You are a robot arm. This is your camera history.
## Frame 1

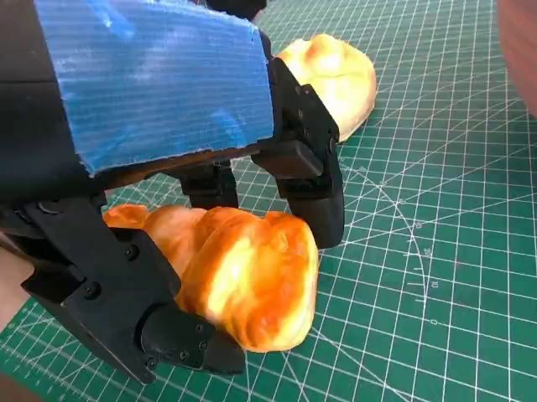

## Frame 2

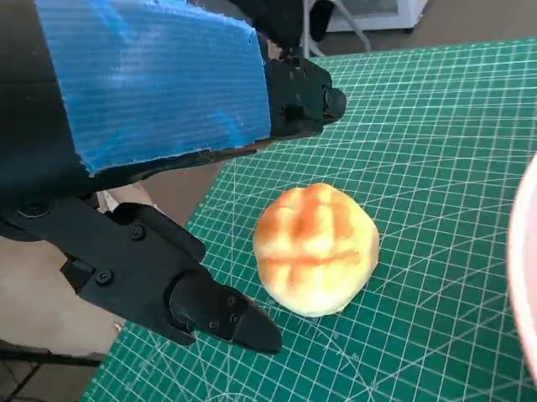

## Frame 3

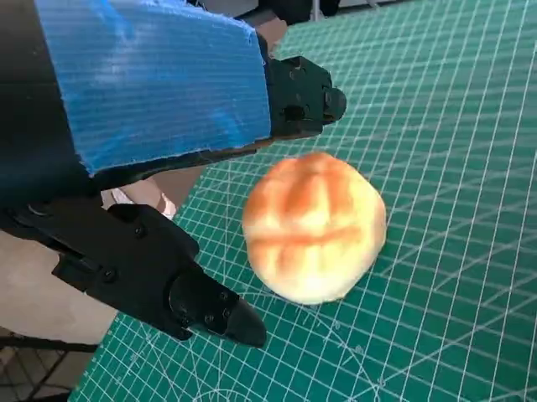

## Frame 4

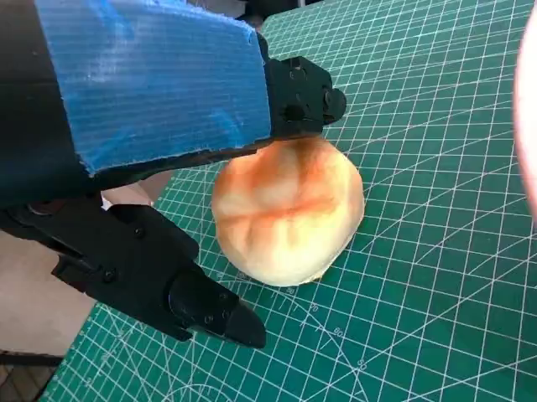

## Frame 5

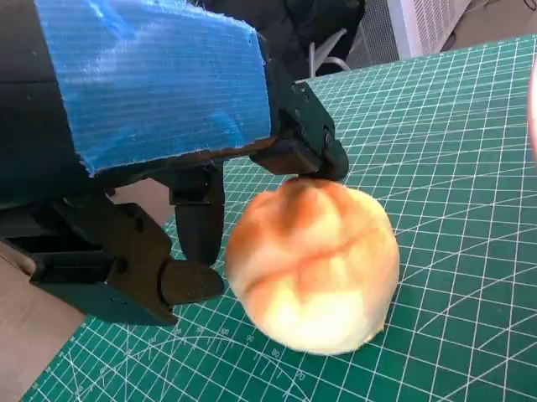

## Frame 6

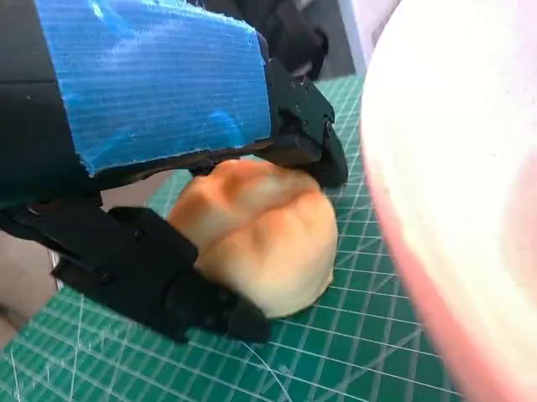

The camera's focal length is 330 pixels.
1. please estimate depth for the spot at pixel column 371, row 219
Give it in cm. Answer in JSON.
{"answer_cm": 15.9}
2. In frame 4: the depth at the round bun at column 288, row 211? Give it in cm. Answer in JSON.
{"answer_cm": 14.0}
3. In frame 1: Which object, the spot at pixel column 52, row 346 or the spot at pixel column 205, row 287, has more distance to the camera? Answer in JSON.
{"answer": "spot at pixel column 52, row 346"}
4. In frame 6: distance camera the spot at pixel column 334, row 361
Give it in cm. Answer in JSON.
{"answer_cm": 11.3}
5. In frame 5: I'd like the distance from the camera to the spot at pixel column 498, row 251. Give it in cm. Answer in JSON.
{"answer_cm": 13.4}
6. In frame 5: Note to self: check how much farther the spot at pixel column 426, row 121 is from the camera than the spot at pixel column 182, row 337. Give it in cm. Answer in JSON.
{"answer_cm": 3.9}
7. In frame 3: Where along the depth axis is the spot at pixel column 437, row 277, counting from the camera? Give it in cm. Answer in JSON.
{"answer_cm": 15.6}
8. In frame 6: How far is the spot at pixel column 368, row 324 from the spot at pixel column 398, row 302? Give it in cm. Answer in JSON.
{"answer_cm": 1.4}
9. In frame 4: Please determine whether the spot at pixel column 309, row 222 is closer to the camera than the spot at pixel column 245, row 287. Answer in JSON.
{"answer": true}
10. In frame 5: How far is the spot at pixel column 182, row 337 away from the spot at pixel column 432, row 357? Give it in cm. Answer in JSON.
{"answer_cm": 12.1}
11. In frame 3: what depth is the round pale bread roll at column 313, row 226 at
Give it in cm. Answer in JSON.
{"answer_cm": 15.3}
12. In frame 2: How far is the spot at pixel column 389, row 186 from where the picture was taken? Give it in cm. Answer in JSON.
{"answer_cm": 23.4}
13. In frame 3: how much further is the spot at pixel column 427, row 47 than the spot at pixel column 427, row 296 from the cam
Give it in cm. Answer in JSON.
{"answer_cm": 8.5}
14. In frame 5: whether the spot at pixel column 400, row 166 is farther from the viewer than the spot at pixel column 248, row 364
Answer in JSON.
{"answer": true}
